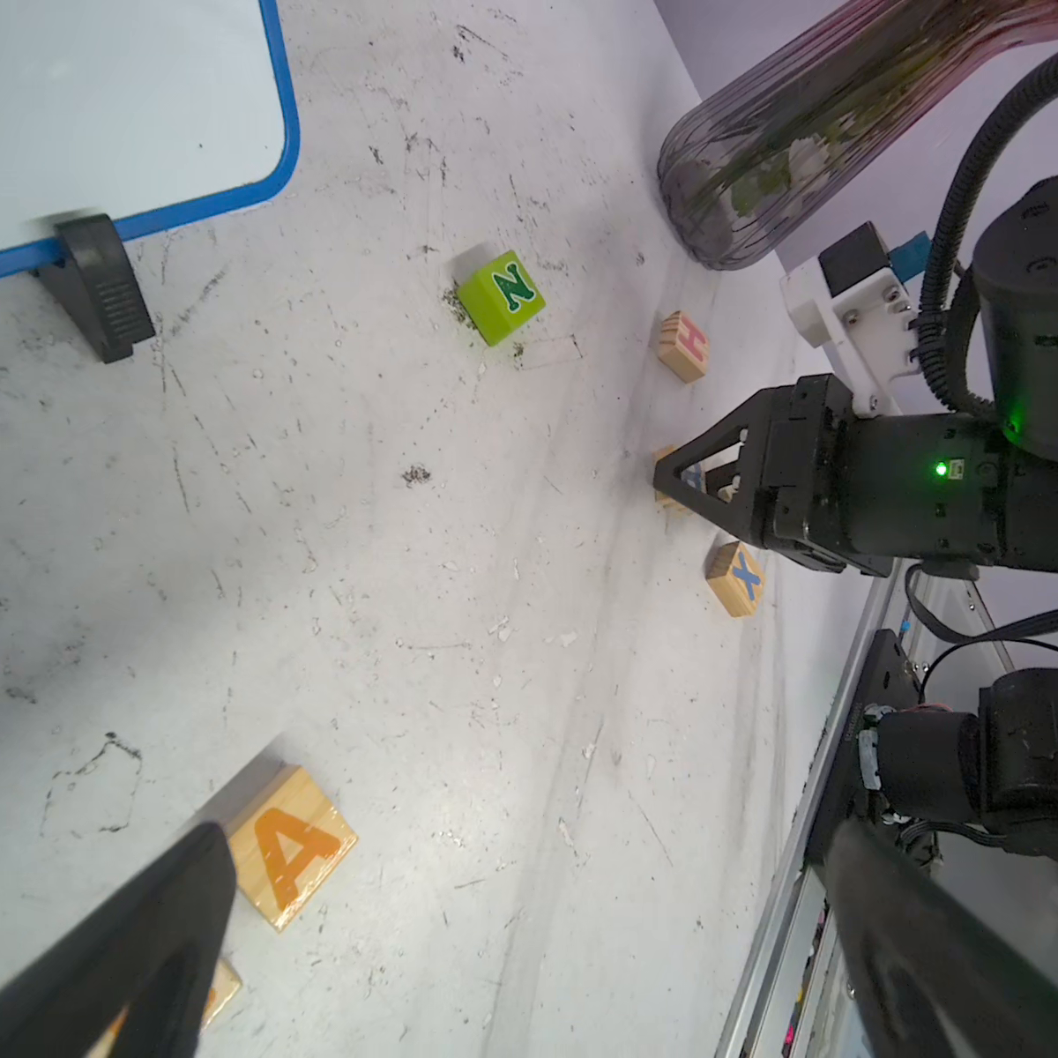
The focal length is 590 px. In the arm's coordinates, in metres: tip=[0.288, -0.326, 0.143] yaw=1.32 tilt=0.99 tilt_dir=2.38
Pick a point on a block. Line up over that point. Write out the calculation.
Block: at (502, 299)
Going straight down, the gripper lands at: (316, 809)
Gap right in the image ≈ 0.056 m
Gap up in the image ≈ 0.195 m
Image right, in the arm's axes = (cos(yaw), sin(yaw)) = (cos(1.32), sin(1.32)) = (0.248, 0.969)
Image up, in the arm's axes = (-sin(yaw), cos(yaw)) = (-0.969, 0.248)
Move = gap right × image right + gap up × image up = 0.056 × (0.248, 0.969) + 0.195 × (-0.969, 0.248) = (-0.175, 0.103) m
New position = tip + move = (0.288, -0.326) + (-0.175, 0.103) = (0.113, -0.223) m
Length of the move = √((-0.175)² + 0.103²) = 0.203 m
Lined up to begin with (within 0.02 m)? 0.203 ≥ 0.02, so no
